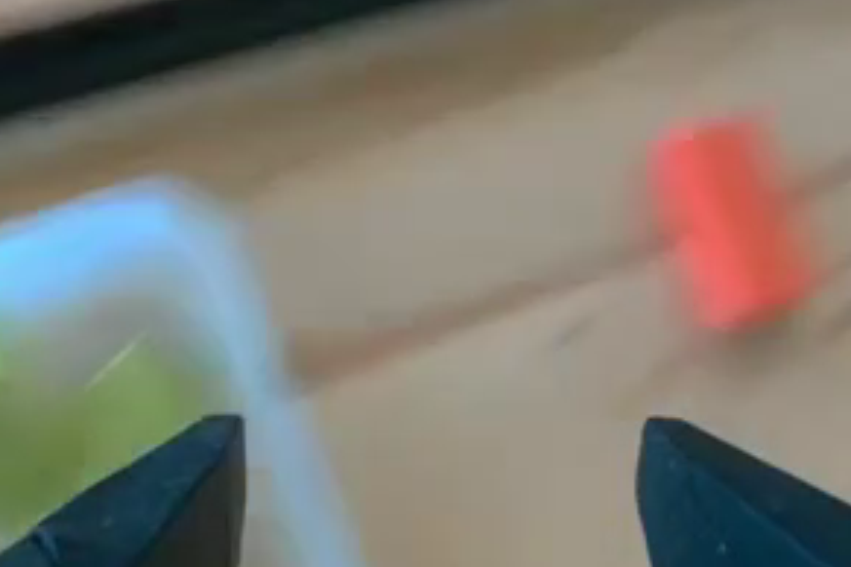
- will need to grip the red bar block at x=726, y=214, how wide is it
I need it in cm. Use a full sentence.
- The span of the red bar block at x=726, y=214 from edge to edge is 3.7 cm.
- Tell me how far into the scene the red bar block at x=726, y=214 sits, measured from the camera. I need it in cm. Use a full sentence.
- The red bar block at x=726, y=214 has a depth from the camera of 28.7 cm.
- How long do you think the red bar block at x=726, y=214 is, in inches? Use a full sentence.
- Tip to tip, the red bar block at x=726, y=214 measures about 2.5 in.
